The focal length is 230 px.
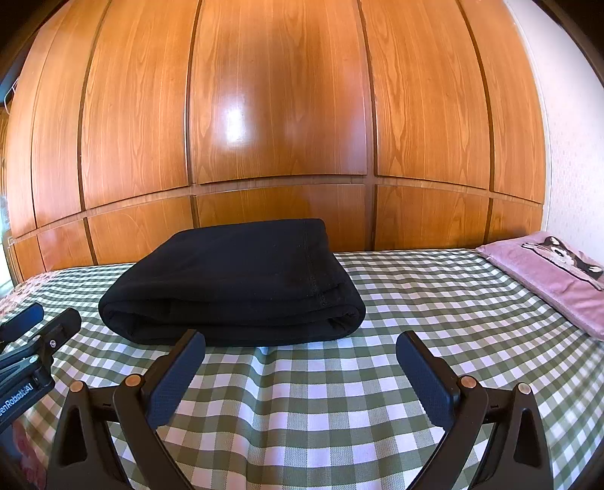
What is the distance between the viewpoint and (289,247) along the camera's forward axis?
28.8cm

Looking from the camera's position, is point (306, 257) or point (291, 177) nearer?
point (306, 257)

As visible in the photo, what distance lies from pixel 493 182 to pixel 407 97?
34.4cm

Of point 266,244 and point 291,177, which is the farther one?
point 291,177

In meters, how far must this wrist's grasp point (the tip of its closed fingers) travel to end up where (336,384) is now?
0.08

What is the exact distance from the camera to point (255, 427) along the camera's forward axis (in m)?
0.13

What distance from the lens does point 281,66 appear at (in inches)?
13.97

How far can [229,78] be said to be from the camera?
35.9cm

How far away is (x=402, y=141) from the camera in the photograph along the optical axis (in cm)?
42.5

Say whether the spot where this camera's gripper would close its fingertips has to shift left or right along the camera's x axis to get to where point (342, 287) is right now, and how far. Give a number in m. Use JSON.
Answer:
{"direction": "right", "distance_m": 0.036}

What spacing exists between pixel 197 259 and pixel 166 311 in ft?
0.31

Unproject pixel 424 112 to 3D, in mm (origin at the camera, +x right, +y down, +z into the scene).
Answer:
(283, -343, 395)

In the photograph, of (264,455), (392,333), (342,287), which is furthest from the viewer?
(392,333)

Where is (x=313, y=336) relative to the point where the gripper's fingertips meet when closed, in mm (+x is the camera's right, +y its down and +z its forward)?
(11, 33, 81)

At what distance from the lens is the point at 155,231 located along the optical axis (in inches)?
18.75

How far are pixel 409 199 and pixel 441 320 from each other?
0.33 m

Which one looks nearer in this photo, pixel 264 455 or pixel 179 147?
pixel 264 455

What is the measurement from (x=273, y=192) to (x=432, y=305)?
0.36m

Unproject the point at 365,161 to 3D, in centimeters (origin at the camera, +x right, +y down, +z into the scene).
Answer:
(13.6, -21.1, 44.4)

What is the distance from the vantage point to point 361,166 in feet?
1.47

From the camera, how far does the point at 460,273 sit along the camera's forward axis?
35.6 centimetres

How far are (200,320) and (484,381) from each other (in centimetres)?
27.6

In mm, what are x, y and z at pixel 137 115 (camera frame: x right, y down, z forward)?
(-383, -346, 364)

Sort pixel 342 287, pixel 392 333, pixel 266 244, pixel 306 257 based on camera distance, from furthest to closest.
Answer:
pixel 266 244 > pixel 306 257 > pixel 392 333 > pixel 342 287

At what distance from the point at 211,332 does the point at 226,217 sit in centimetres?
32.5

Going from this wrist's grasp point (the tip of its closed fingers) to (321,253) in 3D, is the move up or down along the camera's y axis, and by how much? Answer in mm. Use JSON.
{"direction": "up", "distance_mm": 46}

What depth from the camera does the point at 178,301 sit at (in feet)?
0.65
